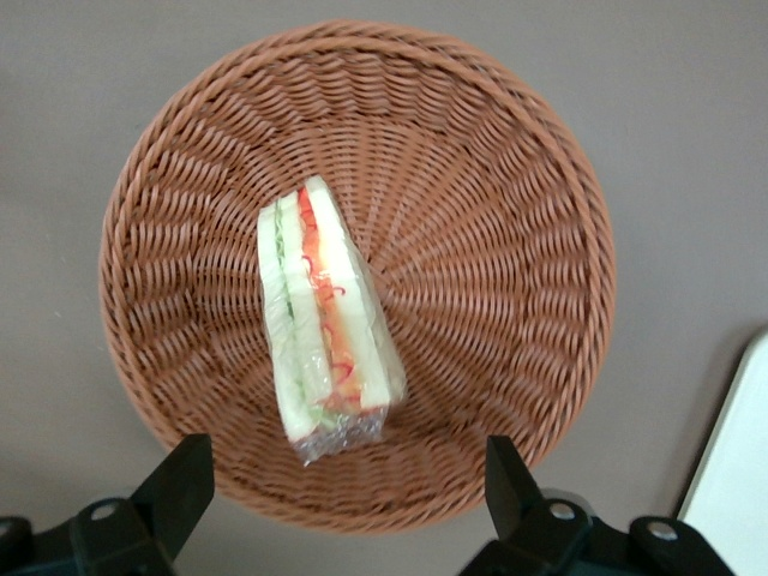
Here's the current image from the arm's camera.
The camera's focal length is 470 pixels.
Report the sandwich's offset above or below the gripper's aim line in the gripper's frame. up 3 cm
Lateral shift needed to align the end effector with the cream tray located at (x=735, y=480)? right 27 cm
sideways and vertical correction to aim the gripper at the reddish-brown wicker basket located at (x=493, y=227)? right 8 cm, up 7 cm
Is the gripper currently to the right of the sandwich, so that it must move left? yep
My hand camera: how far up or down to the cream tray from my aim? down 11 cm
